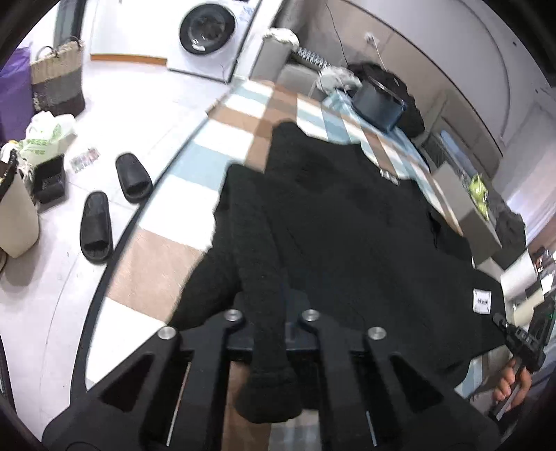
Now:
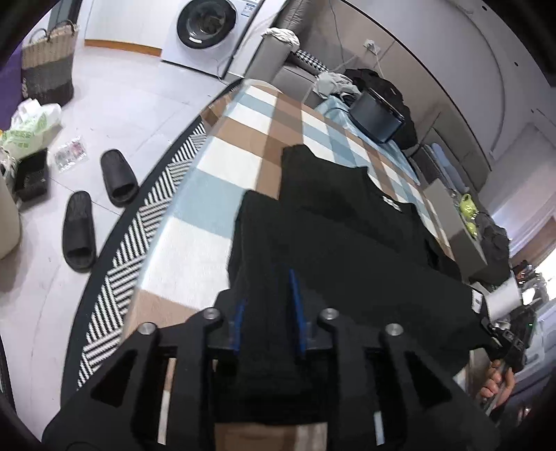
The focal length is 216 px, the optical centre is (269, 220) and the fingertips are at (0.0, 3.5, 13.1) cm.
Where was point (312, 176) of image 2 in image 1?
[300, 149]
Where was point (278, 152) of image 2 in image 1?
[269, 131]
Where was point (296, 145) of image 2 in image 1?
[284, 122]
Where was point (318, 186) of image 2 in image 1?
[306, 158]
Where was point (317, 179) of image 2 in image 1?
[305, 152]
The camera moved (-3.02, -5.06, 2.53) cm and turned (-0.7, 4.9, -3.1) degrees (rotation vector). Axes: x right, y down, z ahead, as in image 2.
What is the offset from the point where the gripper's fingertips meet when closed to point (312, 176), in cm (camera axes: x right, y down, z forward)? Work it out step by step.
In image 1: (300, 149)
Lens distortion: too large to triangulate
Depth by eye ≈ 25.9 cm
Right of the camera = (x - centre x) × depth / focal length = (312 - 269) × 25.9 / 216 = 5.2 cm
Down from the camera = (y - centre y) × depth / focal length = (176 - 220) × 25.9 / 216 = -5.3 cm
Offset = (right, down, depth) - fingertips = (5.2, -5.3, 25.9) - (0.0, 3.5, 13.1) = (5.2, -8.8, 12.8) cm
Between the fingers? no
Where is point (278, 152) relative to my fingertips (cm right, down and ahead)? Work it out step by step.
In image 1: (269, 131)
Lens distortion: too large to triangulate
Depth by eye ≈ 29.0 cm
Right of the camera ≈ 1.2 cm
Down from the camera ≈ -9.5 cm
Offset = (right, down, depth) - fingertips = (1.2, -9.5, 29.0) - (0.0, 3.5, 13.1) = (1.2, -13.0, 15.9) cm
Between the fingers? no
